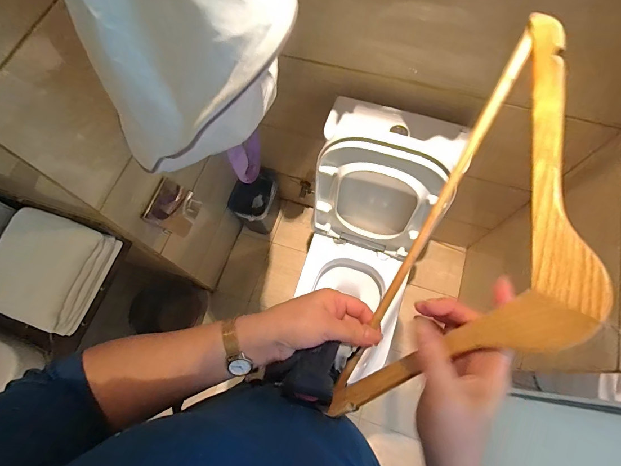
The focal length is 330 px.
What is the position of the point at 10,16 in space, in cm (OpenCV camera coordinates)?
(-43.9, -31.6, 48.9)

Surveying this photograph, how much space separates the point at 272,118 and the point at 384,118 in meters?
0.60

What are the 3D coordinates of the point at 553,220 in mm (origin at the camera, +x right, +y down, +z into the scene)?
(187, -9, 261)

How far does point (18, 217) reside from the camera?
78.8cm

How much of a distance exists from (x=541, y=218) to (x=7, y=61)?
73.4 cm

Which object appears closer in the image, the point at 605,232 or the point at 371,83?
the point at 605,232

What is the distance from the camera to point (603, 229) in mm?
713

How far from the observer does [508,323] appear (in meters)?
0.26

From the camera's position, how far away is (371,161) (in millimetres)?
805

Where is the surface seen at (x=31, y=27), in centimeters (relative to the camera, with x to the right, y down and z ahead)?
(-44.3, -32.5, 52.9)

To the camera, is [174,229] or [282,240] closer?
[174,229]

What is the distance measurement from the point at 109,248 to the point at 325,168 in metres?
0.58

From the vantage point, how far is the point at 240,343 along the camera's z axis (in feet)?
1.08

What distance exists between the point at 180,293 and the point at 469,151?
4.151 feet

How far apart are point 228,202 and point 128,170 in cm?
60.8

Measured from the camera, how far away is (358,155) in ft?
2.62

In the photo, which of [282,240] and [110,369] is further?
[282,240]

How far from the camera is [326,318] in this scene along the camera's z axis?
13.26 inches

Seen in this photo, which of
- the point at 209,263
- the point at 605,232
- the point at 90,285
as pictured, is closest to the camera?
the point at 605,232

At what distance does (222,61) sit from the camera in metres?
0.27

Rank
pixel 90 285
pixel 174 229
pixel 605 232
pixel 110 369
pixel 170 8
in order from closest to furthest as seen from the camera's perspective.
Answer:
pixel 170 8
pixel 110 369
pixel 605 232
pixel 90 285
pixel 174 229

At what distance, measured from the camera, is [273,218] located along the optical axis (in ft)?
5.36

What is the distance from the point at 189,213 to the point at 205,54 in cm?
77.2
